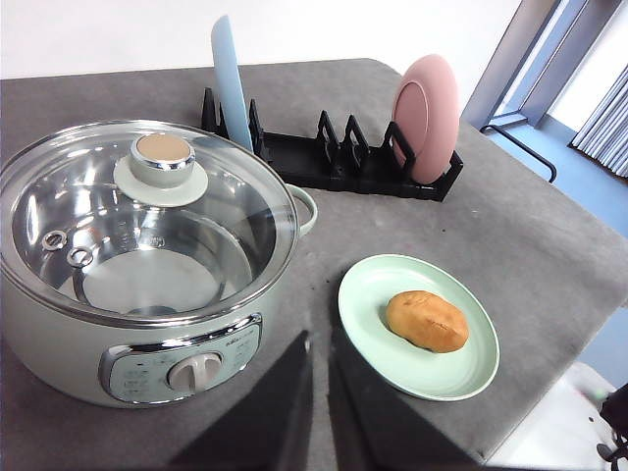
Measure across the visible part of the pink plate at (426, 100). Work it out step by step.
Physical size ≈ 19.1 cm
Edges: (422, 57), (428, 183)
Size in the image = sqrt((428 - 422)^2 + (183 - 57)^2) = 126 px
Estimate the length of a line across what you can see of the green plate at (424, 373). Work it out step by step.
Physical size ≈ 20.4 cm
Edges: (355, 264), (482, 390)
Size in the image = sqrt((482 - 355)^2 + (390 - 264)^2) = 179 px
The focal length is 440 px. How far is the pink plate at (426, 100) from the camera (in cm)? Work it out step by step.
Distance from the camera = focal length * physical size / size in the image = 440 * 19.1 / 126 = 66.7 cm
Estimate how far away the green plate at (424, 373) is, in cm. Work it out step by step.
Distance from the camera = focal length * physical size / size in the image = 440 * 20.4 / 179 = 50.1 cm
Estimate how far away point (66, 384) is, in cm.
34.7
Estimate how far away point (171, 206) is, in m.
0.34
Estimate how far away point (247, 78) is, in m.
0.92
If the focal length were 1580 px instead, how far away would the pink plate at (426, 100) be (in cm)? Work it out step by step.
Distance from the camera = focal length * physical size / size in the image = 1580 * 19.1 / 126 = 239.5 cm
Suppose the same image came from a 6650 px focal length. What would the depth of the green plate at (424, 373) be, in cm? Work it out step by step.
Distance from the camera = focal length * physical size / size in the image = 6650 * 20.4 / 179 = 757.9 cm
